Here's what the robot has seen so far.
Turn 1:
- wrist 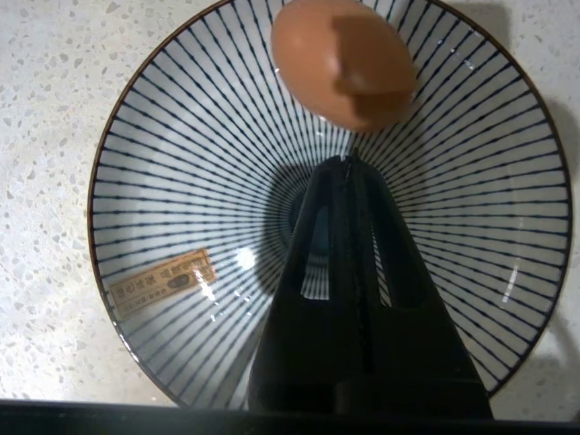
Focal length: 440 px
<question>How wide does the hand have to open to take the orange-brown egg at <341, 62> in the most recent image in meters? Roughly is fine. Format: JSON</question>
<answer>{"estimate_m": 0.04}</answer>
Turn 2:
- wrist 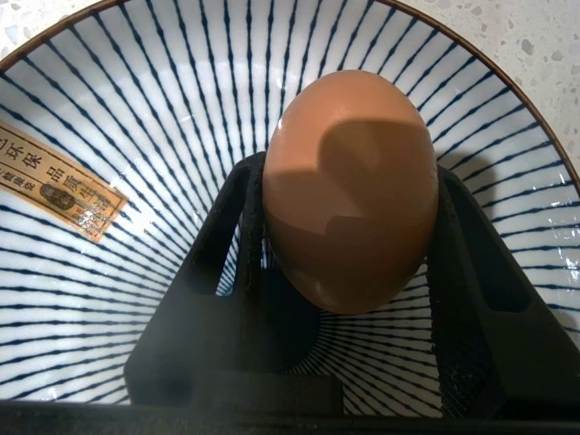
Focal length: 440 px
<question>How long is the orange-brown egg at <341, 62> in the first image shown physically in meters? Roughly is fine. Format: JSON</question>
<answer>{"estimate_m": 0.06}</answer>
